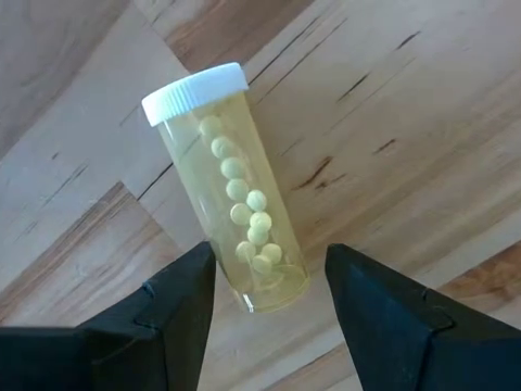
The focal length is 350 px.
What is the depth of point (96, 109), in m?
0.110
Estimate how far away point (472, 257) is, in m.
0.102
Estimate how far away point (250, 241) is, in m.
0.094
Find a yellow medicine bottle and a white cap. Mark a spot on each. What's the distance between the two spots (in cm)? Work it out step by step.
Yellow medicine bottle: at (244, 206), depth ≈ 9.2 cm
White cap: at (193, 92), depth ≈ 8.4 cm
Offset in the image plane ≈ 3.0 cm
Depth offset = 9.2 - 8.4 = 0.8 cm
Total distance = sqrt(offset in the image plane^2 + depth offset^2) = sqrt(3.0^2 + 0.8^2) = 3.1 cm
